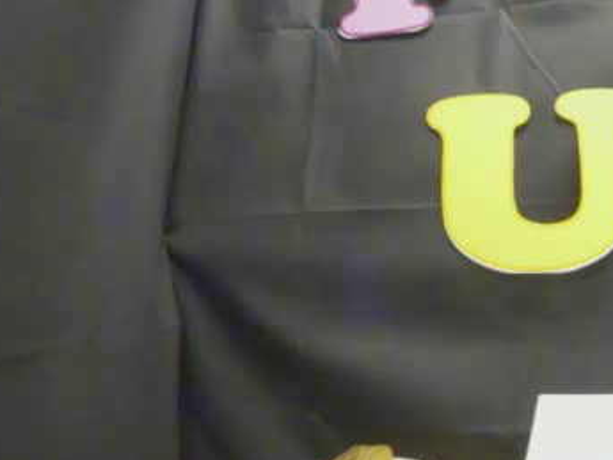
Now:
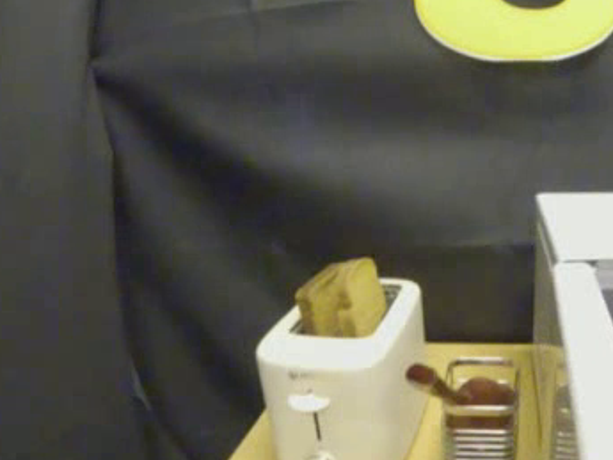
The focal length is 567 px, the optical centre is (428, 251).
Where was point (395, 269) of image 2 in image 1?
[411, 449]
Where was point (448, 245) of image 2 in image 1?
[463, 430]
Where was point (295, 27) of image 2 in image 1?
[342, 229]
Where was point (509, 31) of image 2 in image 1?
[524, 245]
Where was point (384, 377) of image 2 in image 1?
out of view
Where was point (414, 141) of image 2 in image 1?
[440, 337]
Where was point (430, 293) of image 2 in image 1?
out of view
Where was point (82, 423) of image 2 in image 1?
out of view
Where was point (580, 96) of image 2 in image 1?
[592, 298]
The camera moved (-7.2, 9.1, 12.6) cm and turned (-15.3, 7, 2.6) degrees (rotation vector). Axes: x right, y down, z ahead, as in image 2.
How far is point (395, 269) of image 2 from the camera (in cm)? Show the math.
Same point in image 1: (411, 449)
Lens distortion: too large to triangulate
Depth ~ 83.3 cm
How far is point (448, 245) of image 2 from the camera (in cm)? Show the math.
Same point in image 1: (463, 430)
Lens distortion: too large to triangulate
Depth ~ 81.5 cm
